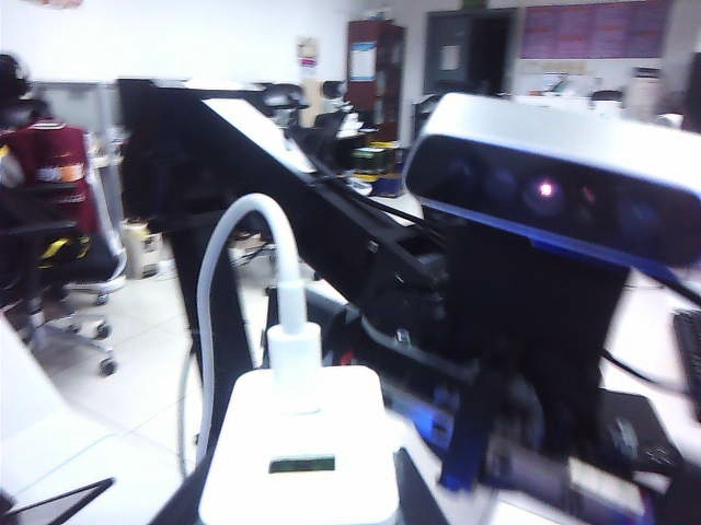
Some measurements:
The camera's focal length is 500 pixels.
Question: Estimate the camera's range to the white charger. I need it in m. Reply in plain English.
Answer: Along the camera's viewing axis, the white charger is 0.088 m out.

